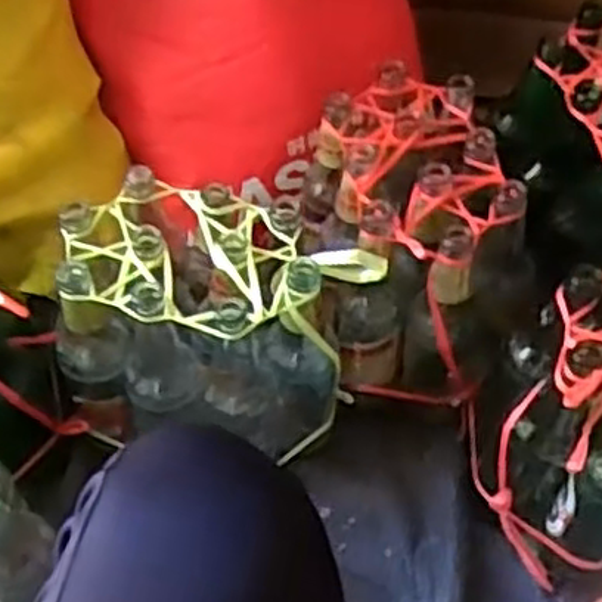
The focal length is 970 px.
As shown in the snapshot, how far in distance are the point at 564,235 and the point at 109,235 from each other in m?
0.418

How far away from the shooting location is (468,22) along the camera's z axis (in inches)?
46.31

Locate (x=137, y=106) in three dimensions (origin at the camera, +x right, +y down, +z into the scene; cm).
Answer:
(-16.1, -19.1, 94.1)

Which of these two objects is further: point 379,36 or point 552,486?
point 379,36

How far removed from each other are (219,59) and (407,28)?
21.2cm

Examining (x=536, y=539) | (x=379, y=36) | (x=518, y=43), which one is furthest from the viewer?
(x=518, y=43)

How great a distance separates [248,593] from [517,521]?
566 millimetres

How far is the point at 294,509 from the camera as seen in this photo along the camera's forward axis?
404 mm

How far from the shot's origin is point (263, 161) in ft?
3.199

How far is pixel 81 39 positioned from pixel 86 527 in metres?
0.673

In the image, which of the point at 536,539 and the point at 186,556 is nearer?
the point at 186,556

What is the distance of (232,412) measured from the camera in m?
0.837

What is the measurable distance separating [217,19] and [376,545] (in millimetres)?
519

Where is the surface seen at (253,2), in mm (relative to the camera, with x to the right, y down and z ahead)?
(-46, -282, 913)

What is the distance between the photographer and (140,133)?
3.117 feet

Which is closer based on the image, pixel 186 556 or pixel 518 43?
pixel 186 556

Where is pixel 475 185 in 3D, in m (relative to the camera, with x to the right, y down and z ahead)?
(0.149, -0.100, 0.850)

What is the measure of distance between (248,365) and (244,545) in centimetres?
44.4

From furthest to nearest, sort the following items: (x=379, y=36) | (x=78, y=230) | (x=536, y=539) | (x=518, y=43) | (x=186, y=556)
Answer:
(x=518, y=43), (x=379, y=36), (x=536, y=539), (x=78, y=230), (x=186, y=556)

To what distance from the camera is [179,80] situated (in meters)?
0.922

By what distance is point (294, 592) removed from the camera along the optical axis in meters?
0.389

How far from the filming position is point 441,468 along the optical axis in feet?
3.130

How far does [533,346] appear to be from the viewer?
2.791 feet
